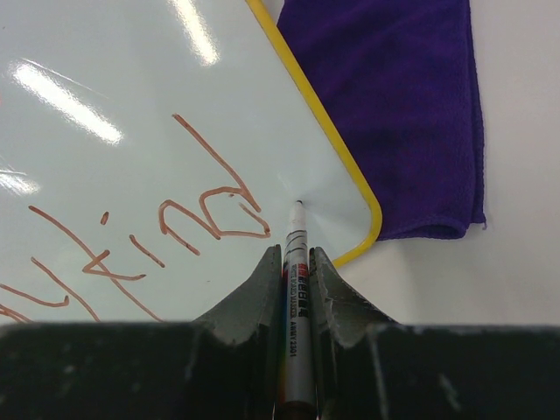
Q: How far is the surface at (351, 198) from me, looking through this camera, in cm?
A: Depth: 20.7 cm.
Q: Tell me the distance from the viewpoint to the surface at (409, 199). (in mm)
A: Looks like 217 mm.
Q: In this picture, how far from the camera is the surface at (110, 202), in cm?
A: I'd say 19.7 cm.
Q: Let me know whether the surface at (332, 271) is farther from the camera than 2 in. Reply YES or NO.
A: YES
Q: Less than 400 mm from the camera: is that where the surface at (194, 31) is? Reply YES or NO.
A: YES
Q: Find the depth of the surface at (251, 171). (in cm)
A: Roughly 19.6 cm from the viewpoint.
